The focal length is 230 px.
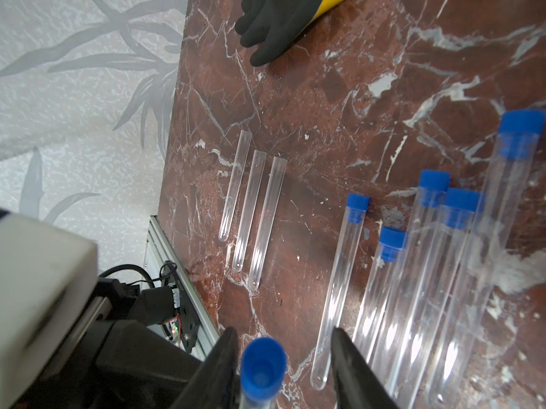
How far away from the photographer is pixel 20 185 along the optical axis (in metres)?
0.528

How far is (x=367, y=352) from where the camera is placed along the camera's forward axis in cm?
16.8

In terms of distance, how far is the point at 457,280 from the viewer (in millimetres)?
129

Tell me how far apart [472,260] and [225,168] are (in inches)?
12.14

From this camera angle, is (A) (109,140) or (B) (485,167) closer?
(B) (485,167)

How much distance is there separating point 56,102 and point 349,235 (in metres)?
0.661

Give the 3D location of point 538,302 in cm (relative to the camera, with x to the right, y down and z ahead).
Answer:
(13.0, 4.4, 10.7)

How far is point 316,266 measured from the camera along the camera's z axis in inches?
8.39

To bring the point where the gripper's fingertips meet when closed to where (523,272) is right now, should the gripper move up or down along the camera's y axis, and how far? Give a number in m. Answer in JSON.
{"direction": "up", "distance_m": 0.019}

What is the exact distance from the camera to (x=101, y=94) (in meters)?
0.550

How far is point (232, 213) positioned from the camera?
331mm

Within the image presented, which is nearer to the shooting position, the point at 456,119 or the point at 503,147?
the point at 503,147

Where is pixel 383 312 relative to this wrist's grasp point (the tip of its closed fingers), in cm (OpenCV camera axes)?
(7.5, 2.1, 6.6)

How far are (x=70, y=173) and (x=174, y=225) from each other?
0.283m

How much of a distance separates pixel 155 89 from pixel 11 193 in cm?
37.7

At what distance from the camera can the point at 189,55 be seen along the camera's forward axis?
50.5 centimetres

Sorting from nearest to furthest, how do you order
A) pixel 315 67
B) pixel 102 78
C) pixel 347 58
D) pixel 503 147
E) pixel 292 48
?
1. pixel 503 147
2. pixel 347 58
3. pixel 315 67
4. pixel 292 48
5. pixel 102 78

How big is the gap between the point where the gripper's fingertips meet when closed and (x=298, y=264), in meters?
0.138

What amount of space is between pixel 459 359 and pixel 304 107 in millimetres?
218

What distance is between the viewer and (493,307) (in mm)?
119

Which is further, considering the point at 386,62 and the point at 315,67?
the point at 315,67

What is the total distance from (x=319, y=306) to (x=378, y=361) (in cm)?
6.0

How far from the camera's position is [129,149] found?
61.6cm

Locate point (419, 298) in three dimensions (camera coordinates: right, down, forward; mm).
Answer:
(94, 56, 143)

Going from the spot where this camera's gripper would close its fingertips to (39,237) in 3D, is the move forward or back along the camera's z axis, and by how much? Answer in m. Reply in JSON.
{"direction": "back", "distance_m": 0.037}

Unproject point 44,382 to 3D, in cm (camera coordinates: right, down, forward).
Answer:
(-9.0, 6.6, 9.4)

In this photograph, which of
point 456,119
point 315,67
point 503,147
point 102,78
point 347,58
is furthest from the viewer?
point 102,78
